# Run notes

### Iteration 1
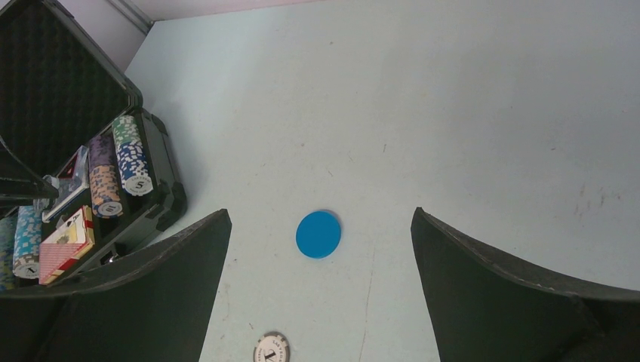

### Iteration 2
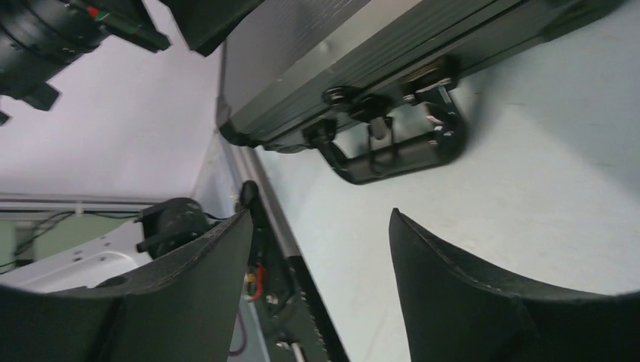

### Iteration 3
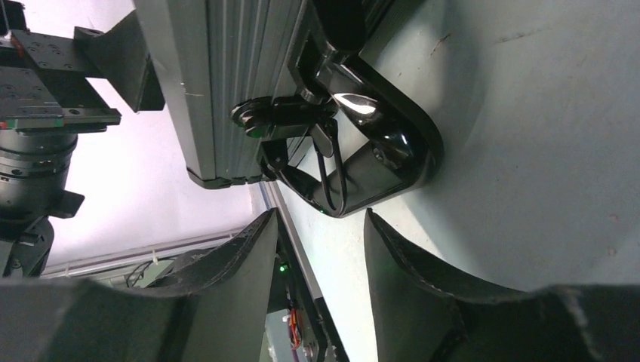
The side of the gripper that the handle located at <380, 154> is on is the right.
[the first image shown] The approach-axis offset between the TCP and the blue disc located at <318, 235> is 9.0cm.
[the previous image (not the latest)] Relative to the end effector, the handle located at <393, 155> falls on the right.
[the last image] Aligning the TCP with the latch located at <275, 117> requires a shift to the left.
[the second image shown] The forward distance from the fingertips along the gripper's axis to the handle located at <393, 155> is 9.6cm.
